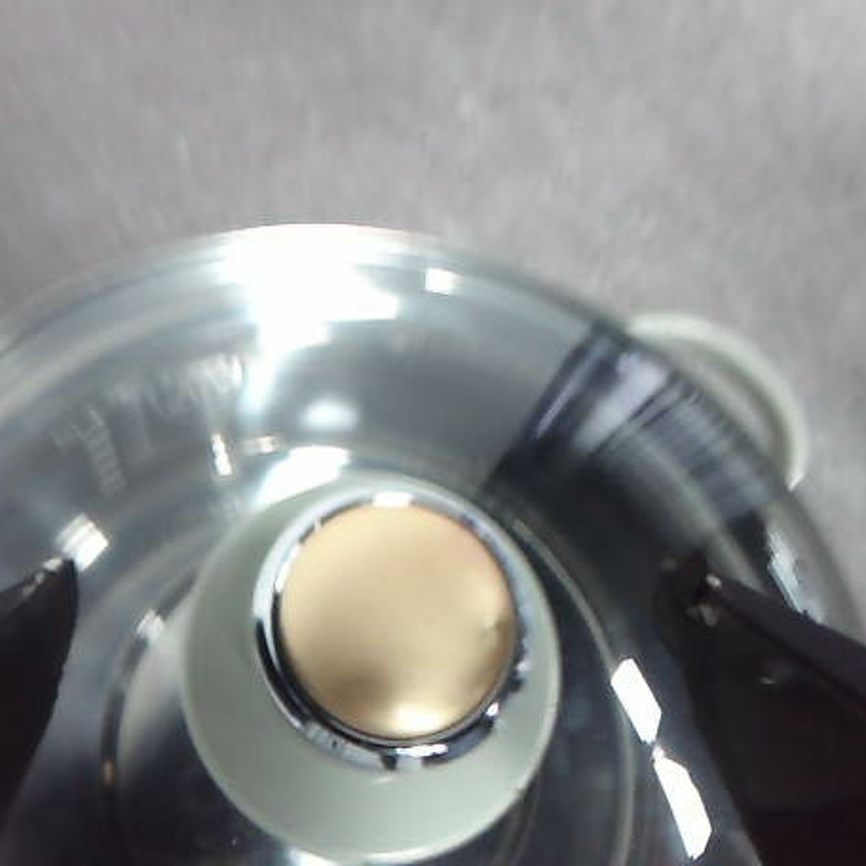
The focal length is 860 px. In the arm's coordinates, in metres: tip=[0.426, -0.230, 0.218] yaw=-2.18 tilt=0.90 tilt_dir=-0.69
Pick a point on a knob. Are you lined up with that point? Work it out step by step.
Knob: pixel (386, 762)
Going straight down, the gripper lands at: (365, 603)
Gap right in the image ≈ 0.004 m
Gap up in the image ≈ -0.023 m
Image right, in the arm's axes = (cos(yaw), sin(yaw)) = (cos(-2.18), sin(-2.18)) = (-0.572, -0.820)
Image up, in the arm's axes = (-sin(yaw), cos(yaw)) = (0.820, -0.572)
Move = gap right × image right + gap up × image up = 0.004 × (-0.572, -0.820) + (-0.023) × (0.820, -0.572) = (-0.021, 0.010) m
Goal = tip + move = (0.426, -0.230) + (-0.021, 0.010) = (0.405, -0.220) m
Distance to move = √((-0.021)² + 0.010²) = 0.023 m
Lined up (within 0.02 m)? 0.023 ≥ 0.02, so no
